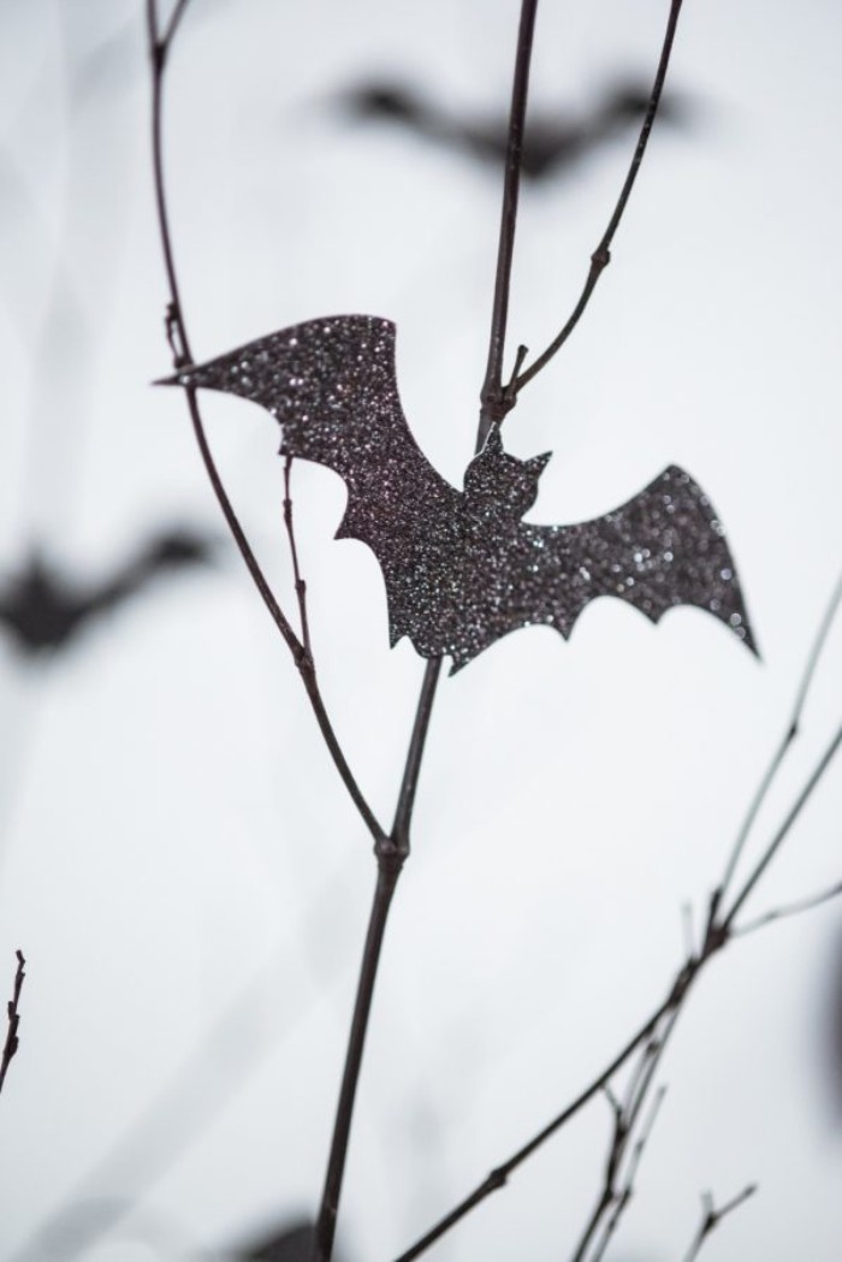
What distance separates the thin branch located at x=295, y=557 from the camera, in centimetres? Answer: ~22.5 cm
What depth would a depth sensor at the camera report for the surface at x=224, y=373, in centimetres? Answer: ~22.0 cm
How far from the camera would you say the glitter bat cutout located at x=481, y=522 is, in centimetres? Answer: ~24.0 cm
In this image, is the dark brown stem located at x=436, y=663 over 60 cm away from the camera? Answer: no
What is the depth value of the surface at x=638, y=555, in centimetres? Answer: ~23.9 cm
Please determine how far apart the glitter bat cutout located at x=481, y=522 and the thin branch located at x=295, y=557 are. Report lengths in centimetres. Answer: ~3.2 cm
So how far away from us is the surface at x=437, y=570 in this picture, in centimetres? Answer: ~24.2 cm
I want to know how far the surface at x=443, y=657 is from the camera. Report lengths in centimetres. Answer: ~24.3 cm
